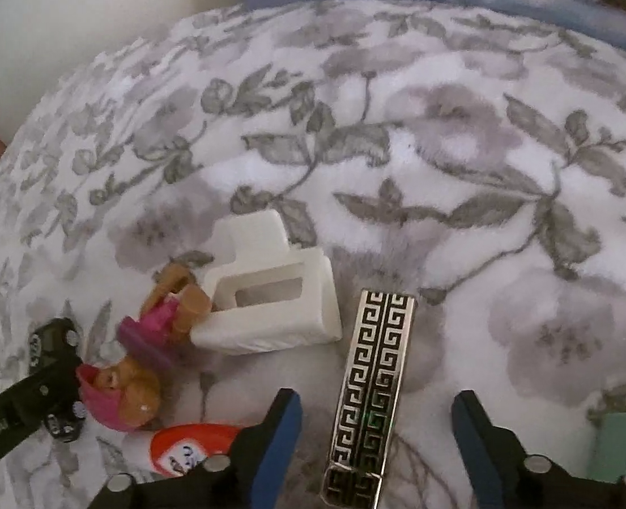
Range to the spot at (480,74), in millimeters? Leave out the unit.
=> 176
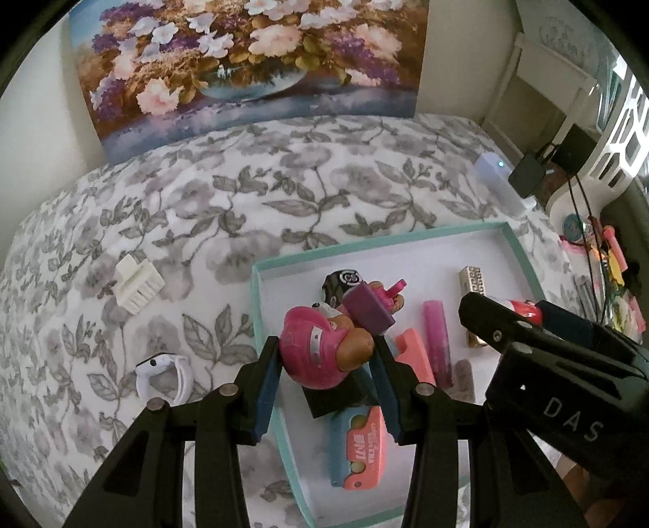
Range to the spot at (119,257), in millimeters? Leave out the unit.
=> 233
